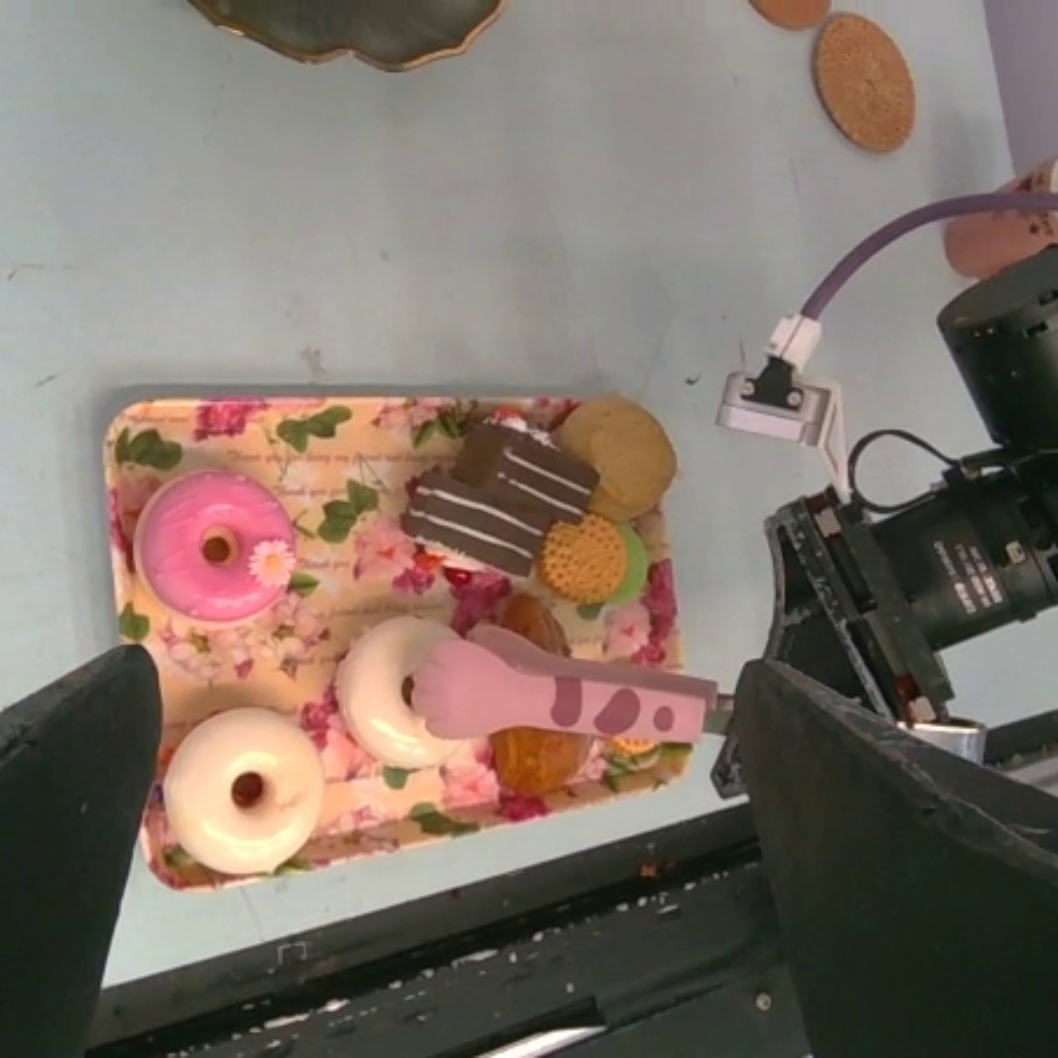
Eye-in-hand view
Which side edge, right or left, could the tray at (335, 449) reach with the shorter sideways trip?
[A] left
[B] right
A

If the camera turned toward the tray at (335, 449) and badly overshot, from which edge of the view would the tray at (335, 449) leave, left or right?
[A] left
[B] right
B

